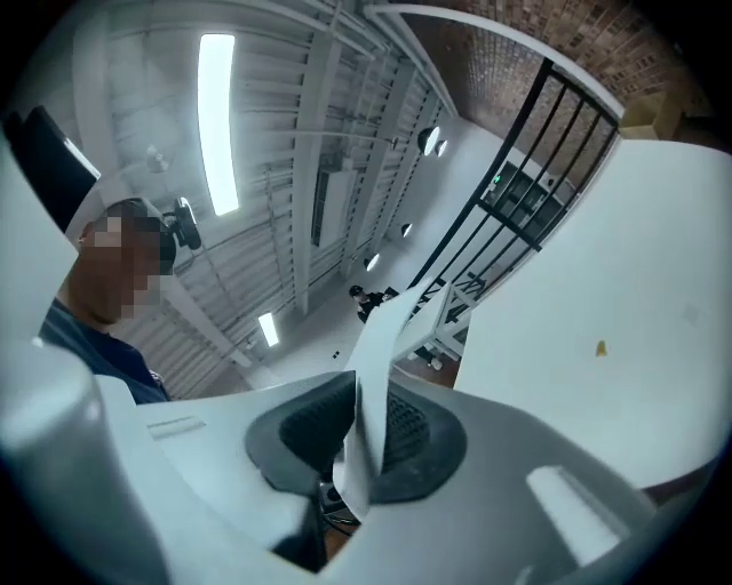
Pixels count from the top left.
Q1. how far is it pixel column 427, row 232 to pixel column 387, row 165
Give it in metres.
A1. 2.92 metres

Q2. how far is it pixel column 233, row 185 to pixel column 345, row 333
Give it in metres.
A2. 3.90 metres

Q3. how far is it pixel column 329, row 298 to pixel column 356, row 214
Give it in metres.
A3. 2.29 metres

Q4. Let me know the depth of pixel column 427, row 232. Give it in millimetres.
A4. 5685 millimetres

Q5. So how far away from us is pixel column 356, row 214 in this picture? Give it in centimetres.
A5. 364 centimetres

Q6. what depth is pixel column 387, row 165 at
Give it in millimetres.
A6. 3459 millimetres

